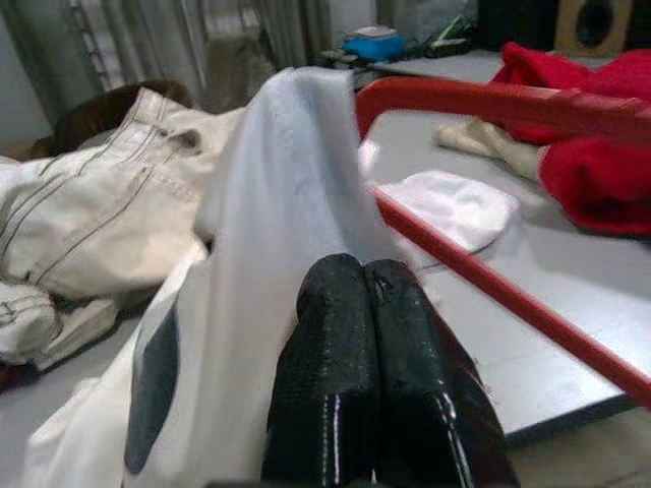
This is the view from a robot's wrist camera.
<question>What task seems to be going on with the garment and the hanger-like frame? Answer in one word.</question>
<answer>Hanging</answer>
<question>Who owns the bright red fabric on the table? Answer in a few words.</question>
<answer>Can't tell from the photo.</answer>
<question>Which of the white shirt at (280,204) and the surface at (582,180) is the camera farther from?</question>
<answer>The surface at (582,180)</answer>
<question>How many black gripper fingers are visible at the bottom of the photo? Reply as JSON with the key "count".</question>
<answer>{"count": 2}</answer>
